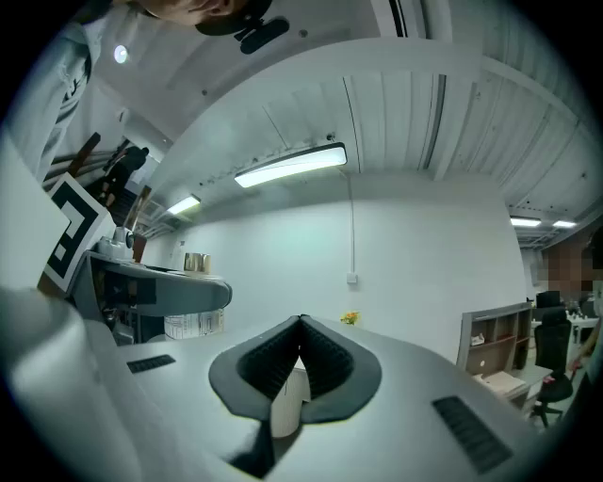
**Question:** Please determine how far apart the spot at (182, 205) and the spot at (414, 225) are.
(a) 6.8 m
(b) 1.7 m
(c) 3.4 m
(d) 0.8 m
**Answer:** c

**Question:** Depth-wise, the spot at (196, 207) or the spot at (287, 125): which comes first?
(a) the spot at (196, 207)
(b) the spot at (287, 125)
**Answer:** b

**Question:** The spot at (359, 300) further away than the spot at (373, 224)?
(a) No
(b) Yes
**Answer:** a

